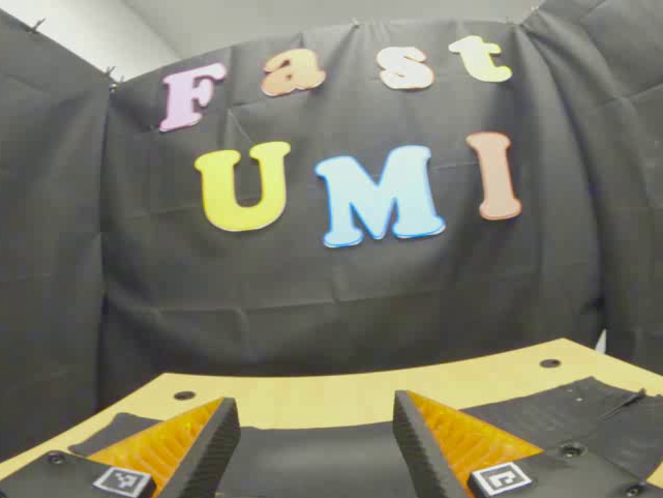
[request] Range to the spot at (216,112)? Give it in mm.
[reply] 1123 mm
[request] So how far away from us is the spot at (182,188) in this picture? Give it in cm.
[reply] 110 cm
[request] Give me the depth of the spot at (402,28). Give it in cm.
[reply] 110 cm
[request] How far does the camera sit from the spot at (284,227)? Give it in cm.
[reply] 105 cm
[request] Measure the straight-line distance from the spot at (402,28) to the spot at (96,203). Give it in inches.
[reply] 62 in
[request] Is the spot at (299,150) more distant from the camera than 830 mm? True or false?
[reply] True
